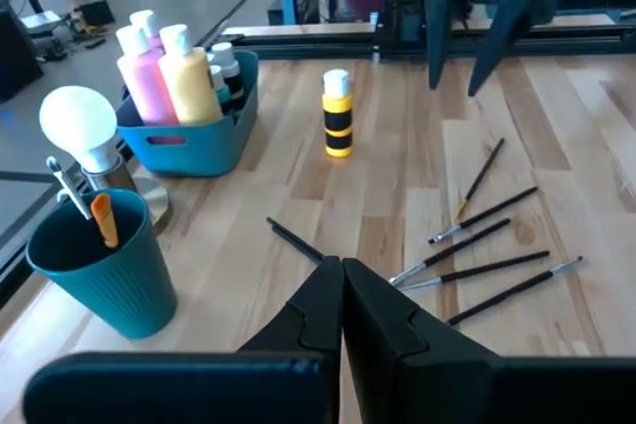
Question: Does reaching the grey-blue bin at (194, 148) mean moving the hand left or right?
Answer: left

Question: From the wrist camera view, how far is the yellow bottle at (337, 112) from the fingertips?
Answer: 34.7 centimeters

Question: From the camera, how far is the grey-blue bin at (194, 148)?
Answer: 42.7 centimeters

